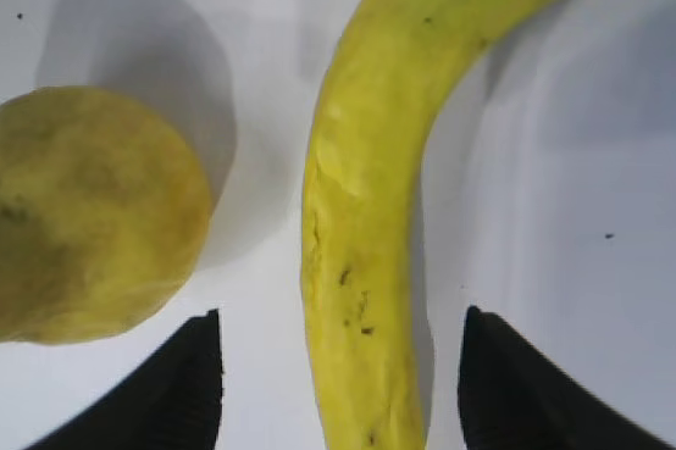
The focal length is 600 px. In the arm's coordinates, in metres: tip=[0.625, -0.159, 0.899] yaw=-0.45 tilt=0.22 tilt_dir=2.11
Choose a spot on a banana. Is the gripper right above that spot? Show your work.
Banana: at (361, 288)
Where the gripper would land: (362, 280)
Gap right in the picture ≈ 0.000 m
Gap up in the picture ≈ -0.002 m
Picture right, in the arm's axes = (cos(yaw), sin(yaw)) = (cos(-0.45), sin(-0.45)) = (0.900, -0.435)
Picture up, in the arm's axes = (-sin(yaw), cos(yaw)) = (0.435, 0.900)
Move = gap right * picture right + gap up * picture up = 0.000 * (0.900, -0.435) + (-0.002) * (0.435, 0.900) = (-0.001, -0.002) m
Goal = tip + move = (0.625, -0.159) + (-0.001, -0.002) = (0.624, -0.161) m
Length of the move = sqrt((-0.001)^2 + (-0.002)^2) = 0.002 m
Lined up (within 0.02 m)? 0.002 < 0.02, so yes
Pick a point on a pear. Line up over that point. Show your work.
Pear: at (72, 238)
Where the gripper would land: (362, 280)
Gap right in the picture ≈ -0.066 m
Gap up in the picture ≈ 0.016 m
Picture right, in the arm's axes = (cos(yaw), sin(yaw)) = (cos(-0.45), sin(-0.45)) = (0.900, -0.435)
Picture up, in the arm's axes = (-sin(yaw), cos(yaw)) = (0.435, 0.900)
Move = gap right * picture right + gap up * picture up = -0.066 * (0.900, -0.435) + 0.016 * (0.435, 0.900) = (-0.052, 0.043) m
Goal = tip + move = (0.625, -0.159) + (-0.052, 0.043) = (0.573, -0.116) m
Length of the move = sqrt((-0.052)^2 + 0.043^2) = 0.067 m
Already lined up (within 0.02 m)? 0.067 >= 0.02, so no
